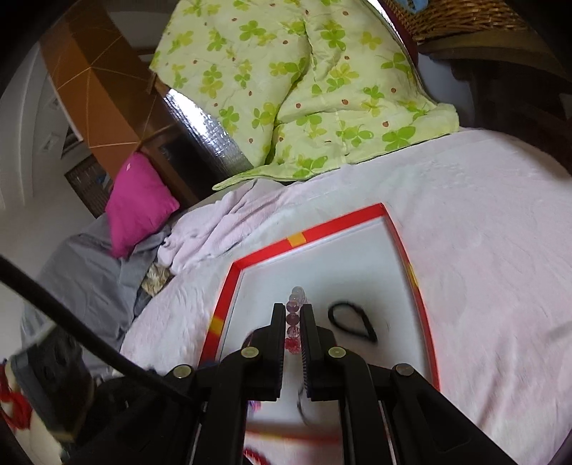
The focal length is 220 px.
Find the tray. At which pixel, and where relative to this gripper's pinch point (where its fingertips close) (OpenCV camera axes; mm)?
[334,262], offset (56, -23, 152)

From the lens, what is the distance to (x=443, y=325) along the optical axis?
158 millimetres

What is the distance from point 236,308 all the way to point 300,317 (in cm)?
24.2

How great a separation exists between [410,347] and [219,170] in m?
1.039

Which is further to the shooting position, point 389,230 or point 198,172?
point 198,172

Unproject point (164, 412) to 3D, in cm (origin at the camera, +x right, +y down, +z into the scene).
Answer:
(-3.9, 5.0, 4.6)

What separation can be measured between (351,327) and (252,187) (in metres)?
0.475

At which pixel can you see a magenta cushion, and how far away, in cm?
(138,204), 68.4 cm

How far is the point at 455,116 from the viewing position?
346 millimetres

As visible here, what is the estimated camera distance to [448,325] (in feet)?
0.506

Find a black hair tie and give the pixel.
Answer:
[351, 322]

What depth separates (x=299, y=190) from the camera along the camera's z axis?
53.2 centimetres

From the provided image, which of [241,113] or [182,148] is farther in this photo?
[182,148]

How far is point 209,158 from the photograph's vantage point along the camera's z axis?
0.946 m

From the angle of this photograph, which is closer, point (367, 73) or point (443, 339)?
point (443, 339)

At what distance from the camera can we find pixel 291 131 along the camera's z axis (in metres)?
0.672

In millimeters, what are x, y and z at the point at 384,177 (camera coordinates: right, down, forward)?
(181, -143, 376)

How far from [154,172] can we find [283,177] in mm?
557

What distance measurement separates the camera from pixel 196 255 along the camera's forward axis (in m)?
0.592

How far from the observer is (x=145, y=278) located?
62.7cm
